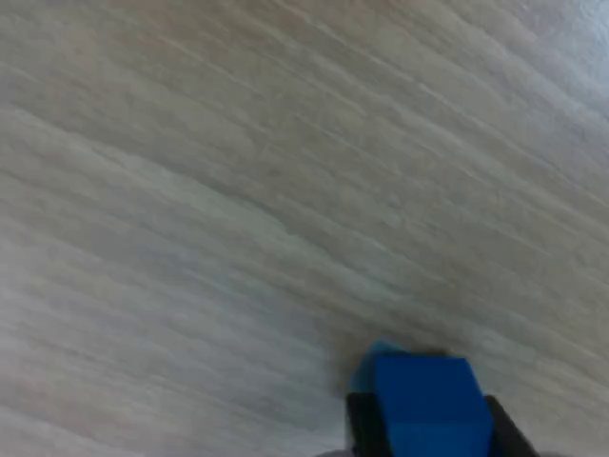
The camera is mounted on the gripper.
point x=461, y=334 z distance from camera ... 160 mm
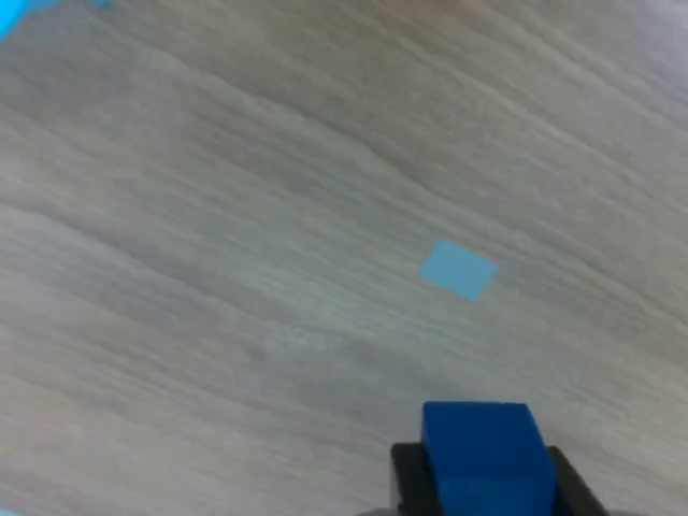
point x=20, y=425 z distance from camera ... 301 mm
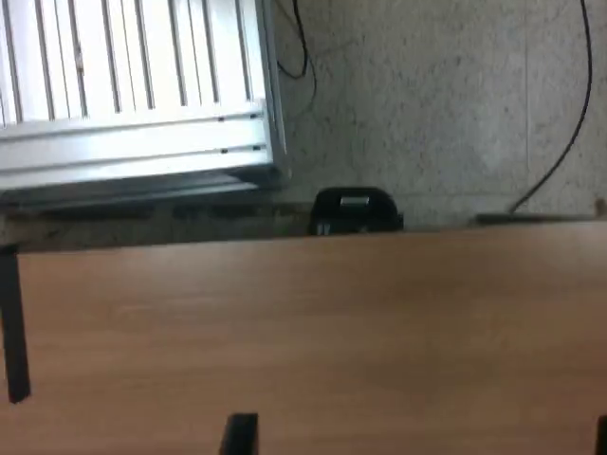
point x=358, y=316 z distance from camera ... 600 mm
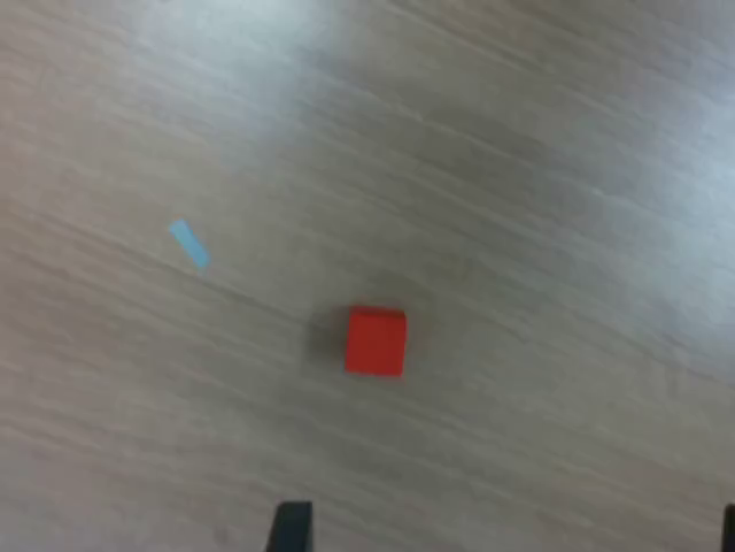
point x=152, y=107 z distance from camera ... 309 mm
